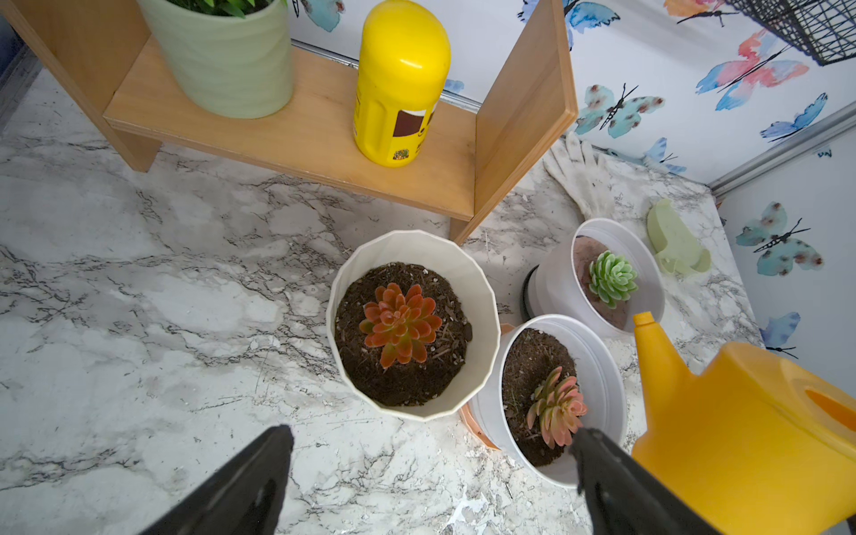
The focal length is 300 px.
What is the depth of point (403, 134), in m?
0.277
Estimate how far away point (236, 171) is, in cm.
34.6
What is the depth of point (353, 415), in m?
0.306
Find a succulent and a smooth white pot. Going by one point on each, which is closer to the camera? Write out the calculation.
Succulent: at (399, 324), depth ≈ 23.7 cm
Smooth white pot: at (402, 246), depth ≈ 26.8 cm
Depths: 23.7 < 26.8
Closer: succulent
